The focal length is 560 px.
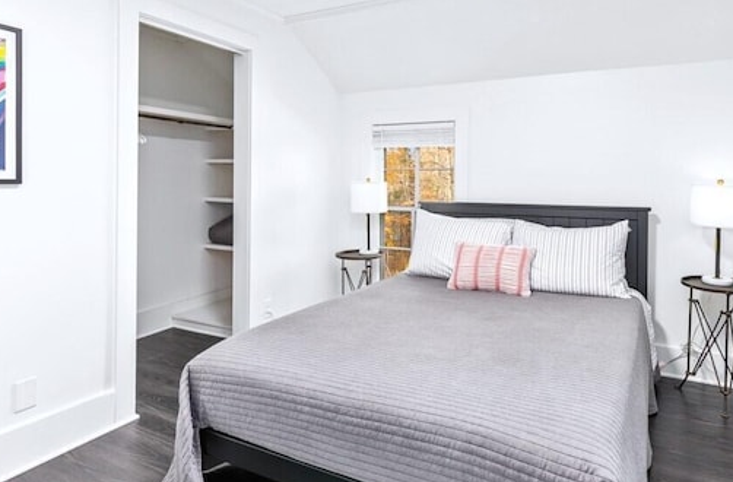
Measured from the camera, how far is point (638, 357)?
229cm

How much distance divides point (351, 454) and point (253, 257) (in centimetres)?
210

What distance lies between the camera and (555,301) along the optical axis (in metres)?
2.91

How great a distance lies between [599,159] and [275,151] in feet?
7.03

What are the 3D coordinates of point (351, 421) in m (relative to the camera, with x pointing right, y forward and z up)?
(-0.05, 1.71, -0.55)

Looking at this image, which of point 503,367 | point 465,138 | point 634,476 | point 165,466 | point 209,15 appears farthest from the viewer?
point 465,138

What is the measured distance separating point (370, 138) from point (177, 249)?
1821mm

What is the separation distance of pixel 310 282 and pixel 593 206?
2.08m

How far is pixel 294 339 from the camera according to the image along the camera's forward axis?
85.7 inches

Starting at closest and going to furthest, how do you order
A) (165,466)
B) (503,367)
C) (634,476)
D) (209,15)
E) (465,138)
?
1. (634,476)
2. (503,367)
3. (165,466)
4. (209,15)
5. (465,138)

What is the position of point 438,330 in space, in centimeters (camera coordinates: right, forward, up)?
(30, 233, -37)

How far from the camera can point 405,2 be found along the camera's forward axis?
133 inches

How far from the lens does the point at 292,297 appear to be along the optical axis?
409cm

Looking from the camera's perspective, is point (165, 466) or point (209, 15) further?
point (209, 15)

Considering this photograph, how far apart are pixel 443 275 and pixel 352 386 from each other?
1.74 m

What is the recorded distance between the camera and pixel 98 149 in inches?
102

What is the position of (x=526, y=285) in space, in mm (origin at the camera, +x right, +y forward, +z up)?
(873, 3074, -242)

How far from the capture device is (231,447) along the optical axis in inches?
77.7

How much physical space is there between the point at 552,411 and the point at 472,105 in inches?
111

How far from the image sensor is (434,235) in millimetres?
3551

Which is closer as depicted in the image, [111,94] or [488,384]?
[488,384]

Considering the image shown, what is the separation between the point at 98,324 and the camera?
2667 millimetres

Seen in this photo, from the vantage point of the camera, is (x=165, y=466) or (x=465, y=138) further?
(x=465, y=138)
